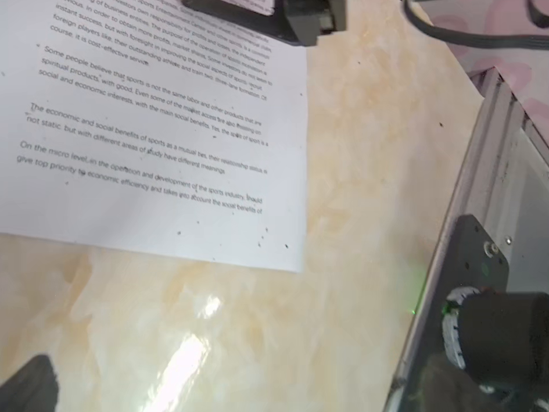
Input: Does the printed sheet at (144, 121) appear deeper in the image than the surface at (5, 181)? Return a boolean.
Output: True
